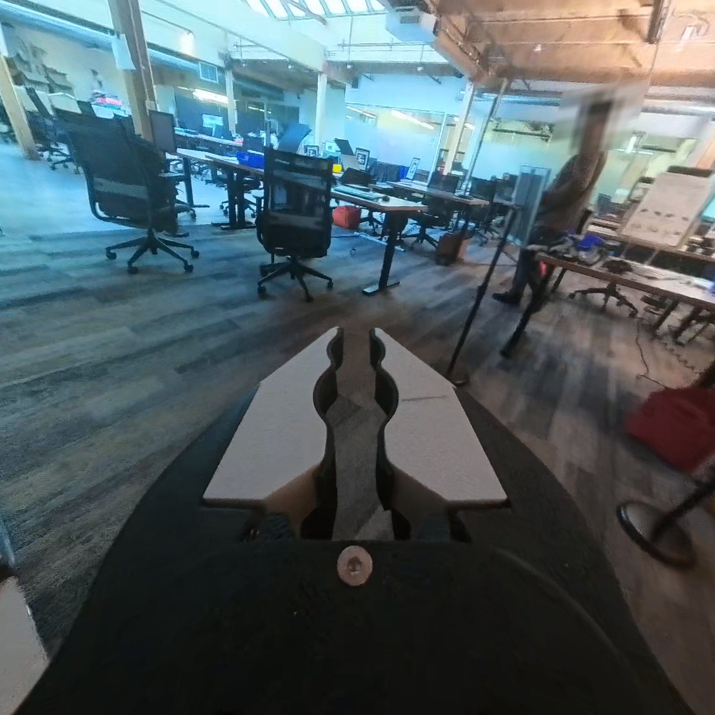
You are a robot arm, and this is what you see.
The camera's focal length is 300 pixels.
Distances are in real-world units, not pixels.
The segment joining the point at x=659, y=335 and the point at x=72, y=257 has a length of 5.54 m.
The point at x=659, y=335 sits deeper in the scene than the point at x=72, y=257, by 0.64 m.
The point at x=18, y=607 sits 0.74 m from the camera.
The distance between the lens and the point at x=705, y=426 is 1.40 m.
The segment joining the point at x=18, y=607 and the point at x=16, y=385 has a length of 0.99 m.
